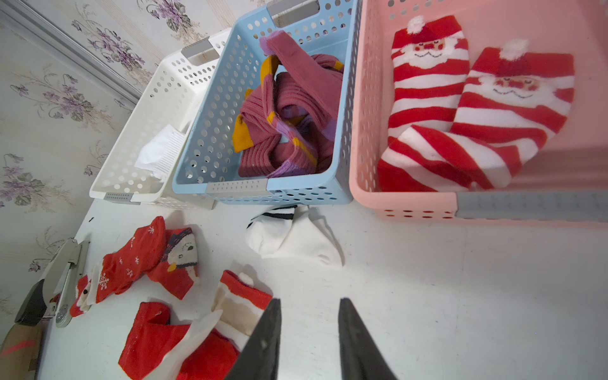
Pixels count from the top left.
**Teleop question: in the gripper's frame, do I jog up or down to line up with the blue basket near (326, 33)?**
Up

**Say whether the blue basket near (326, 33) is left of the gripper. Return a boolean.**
False

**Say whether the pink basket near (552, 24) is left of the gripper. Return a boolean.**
False

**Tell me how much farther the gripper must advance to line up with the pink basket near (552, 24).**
20.9 cm

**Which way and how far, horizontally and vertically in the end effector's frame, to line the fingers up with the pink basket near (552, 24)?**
Right: 25.4 cm, then up: 13.2 cm

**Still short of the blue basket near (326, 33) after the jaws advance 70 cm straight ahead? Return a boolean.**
False

